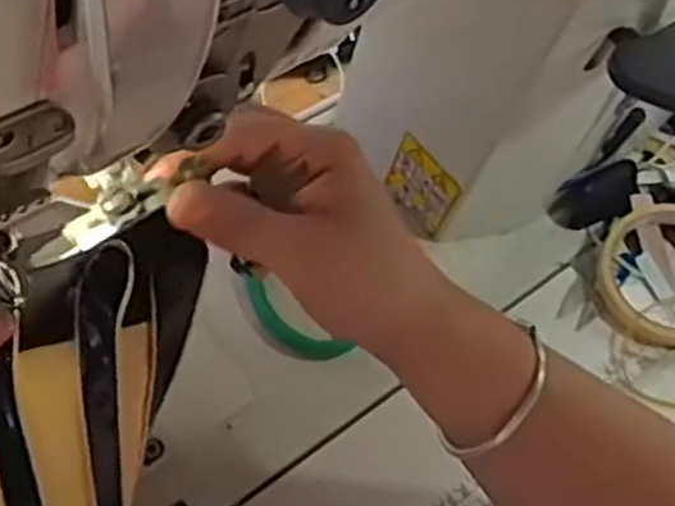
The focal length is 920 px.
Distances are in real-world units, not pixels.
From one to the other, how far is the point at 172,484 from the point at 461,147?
24.2 centimetres

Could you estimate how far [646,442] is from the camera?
391 mm

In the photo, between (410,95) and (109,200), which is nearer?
(109,200)

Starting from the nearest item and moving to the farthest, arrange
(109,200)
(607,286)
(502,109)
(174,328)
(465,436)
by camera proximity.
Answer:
(109,200) < (174,328) < (465,436) < (502,109) < (607,286)

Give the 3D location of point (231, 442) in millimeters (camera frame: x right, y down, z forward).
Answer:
(-58, 102, 493)

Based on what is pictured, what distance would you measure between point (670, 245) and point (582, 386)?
236mm

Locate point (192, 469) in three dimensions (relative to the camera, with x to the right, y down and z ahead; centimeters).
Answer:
(-7.7, 11.4, 48.3)

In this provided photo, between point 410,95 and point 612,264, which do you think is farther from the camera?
point 612,264

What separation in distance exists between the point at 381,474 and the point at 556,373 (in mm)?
142

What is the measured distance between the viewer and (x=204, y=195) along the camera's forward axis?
32.0cm

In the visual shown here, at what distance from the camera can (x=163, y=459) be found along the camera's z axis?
48.2 centimetres

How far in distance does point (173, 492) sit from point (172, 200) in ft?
0.710

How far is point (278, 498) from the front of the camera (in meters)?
0.486

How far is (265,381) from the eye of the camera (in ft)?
1.667

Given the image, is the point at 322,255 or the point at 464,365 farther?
the point at 464,365

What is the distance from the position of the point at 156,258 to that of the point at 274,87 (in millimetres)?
302

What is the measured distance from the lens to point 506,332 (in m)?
0.388

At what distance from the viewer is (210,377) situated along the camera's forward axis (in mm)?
507

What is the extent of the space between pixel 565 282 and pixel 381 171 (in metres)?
0.134

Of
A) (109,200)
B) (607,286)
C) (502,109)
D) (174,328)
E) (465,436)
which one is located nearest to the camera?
(109,200)

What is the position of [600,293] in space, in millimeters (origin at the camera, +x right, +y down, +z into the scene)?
(159, 25, 569)

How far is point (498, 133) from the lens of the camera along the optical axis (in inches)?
19.54

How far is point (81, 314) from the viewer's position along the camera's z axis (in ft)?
1.067
